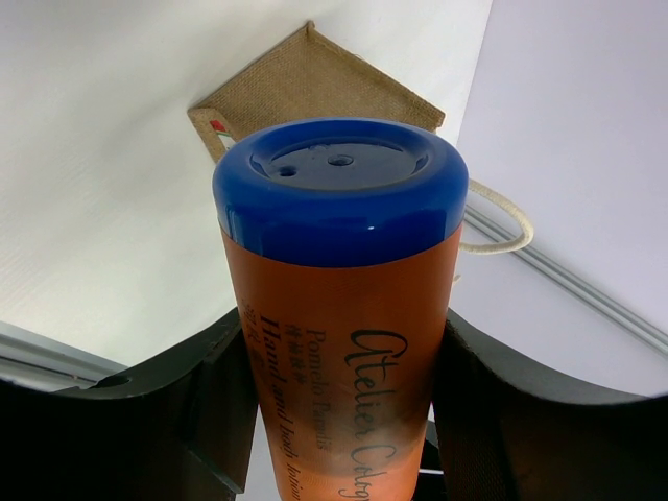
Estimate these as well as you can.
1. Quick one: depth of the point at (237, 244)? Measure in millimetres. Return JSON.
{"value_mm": 84}
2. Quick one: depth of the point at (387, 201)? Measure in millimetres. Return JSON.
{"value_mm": 77}
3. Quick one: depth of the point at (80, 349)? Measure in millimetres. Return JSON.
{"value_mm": 384}
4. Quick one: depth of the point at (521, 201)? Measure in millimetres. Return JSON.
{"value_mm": 869}
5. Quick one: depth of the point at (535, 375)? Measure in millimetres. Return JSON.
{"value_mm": 76}
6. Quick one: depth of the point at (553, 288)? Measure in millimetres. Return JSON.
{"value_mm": 935}
